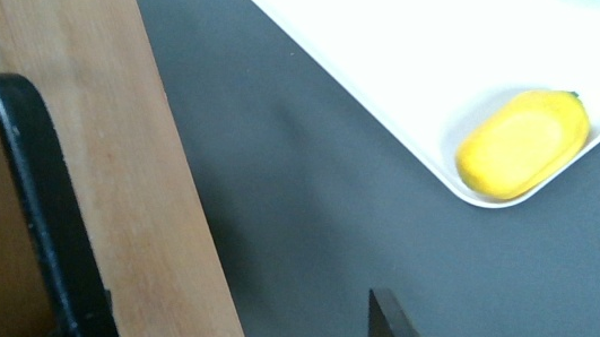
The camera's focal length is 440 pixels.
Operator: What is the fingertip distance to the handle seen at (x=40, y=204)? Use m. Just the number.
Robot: 0.076
